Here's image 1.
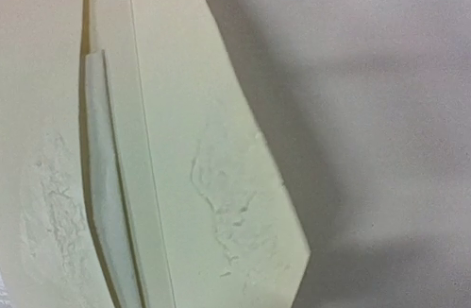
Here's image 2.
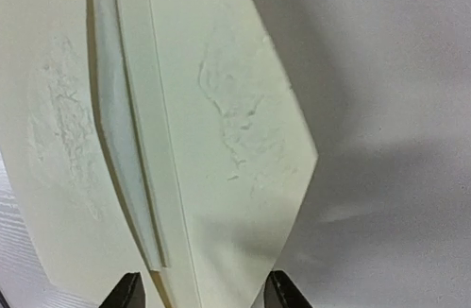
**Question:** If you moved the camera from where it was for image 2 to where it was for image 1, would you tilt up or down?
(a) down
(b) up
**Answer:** (b) up

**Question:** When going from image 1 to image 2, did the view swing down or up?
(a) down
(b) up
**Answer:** (a) down

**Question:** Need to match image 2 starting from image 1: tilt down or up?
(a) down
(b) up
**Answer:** (a) down

